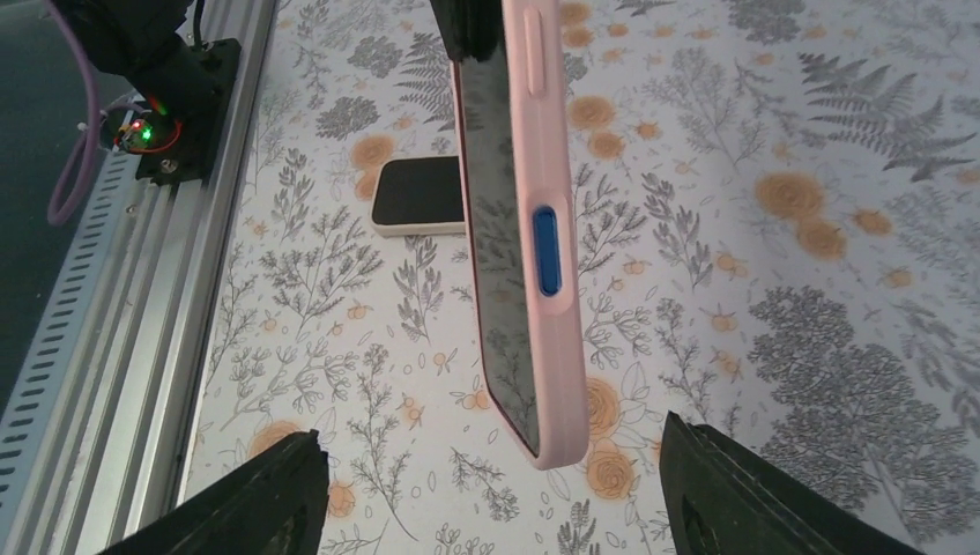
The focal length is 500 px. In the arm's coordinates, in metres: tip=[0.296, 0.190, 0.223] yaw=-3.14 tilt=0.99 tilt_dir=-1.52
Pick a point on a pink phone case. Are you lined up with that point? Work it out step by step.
Pink phone case: at (532, 29)
Where the gripper would land if lowered straight down: (535, 540)
Error right in the picture: about 0.009 m
Error up in the picture: about 0.077 m
Picture right, in the arm's axes = (cos(yaw), sin(yaw)) = (cos(-3.14), sin(-3.14)) = (-1.000, -0.002)
Picture up, in the arm's axes = (-sin(yaw), cos(yaw)) = (0.002, -1.000)
Move = error right * picture right + error up * picture up = 0.009 * (-1.000, -0.002) + 0.077 * (0.002, -1.000) = (-0.009, -0.077) m
New position = tip + move = (0.296, 0.190) + (-0.009, -0.077) = (0.287, 0.113) m
Length of the move = sqrt((-0.009)^2 + (-0.077)^2) = 0.078 m
Lined up (within 0.02 m)? 0.078 >= 0.02, so no
